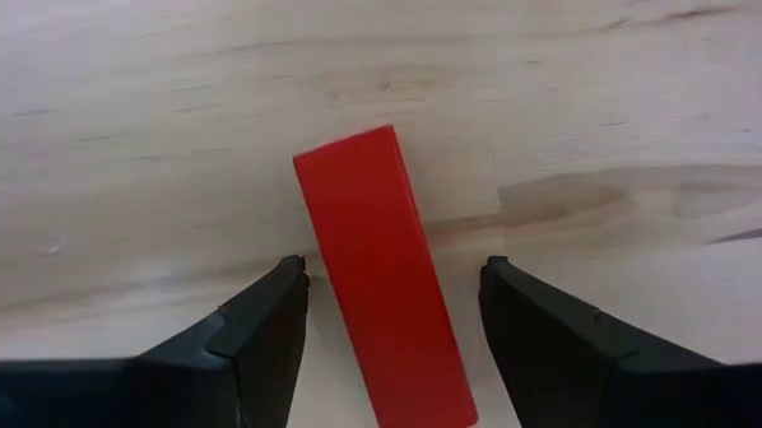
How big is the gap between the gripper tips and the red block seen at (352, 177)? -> I estimate 3.2 cm.
